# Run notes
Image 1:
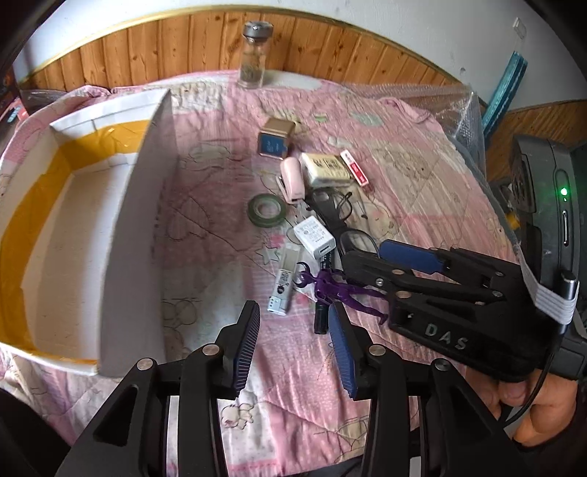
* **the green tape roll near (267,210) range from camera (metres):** 0.283
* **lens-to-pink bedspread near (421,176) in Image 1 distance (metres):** 0.416
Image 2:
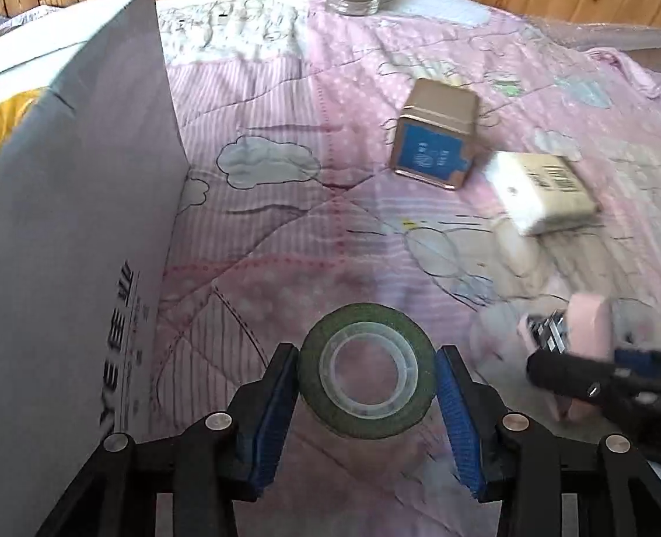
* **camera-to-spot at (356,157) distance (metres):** 0.223
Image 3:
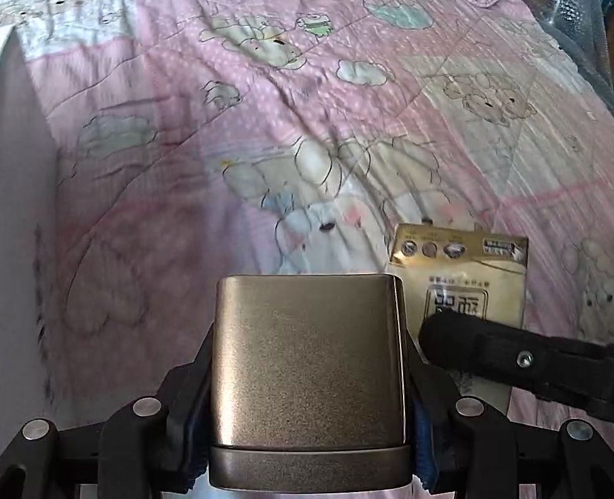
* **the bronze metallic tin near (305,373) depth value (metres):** 0.081
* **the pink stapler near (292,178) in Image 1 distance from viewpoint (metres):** 0.278
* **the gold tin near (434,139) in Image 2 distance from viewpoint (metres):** 0.190
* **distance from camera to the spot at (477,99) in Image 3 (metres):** 0.393
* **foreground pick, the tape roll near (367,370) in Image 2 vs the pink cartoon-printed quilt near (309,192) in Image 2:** tape roll
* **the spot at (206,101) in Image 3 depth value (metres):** 0.306
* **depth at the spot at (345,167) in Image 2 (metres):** 0.217
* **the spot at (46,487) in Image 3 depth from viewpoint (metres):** 0.050
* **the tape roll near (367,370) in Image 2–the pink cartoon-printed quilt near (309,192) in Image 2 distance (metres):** 0.121
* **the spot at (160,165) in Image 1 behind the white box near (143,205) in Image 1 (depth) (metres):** 0.046
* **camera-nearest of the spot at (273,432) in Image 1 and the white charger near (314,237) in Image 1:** spot at (273,432) in Image 1
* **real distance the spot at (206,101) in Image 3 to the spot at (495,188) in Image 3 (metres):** 0.273
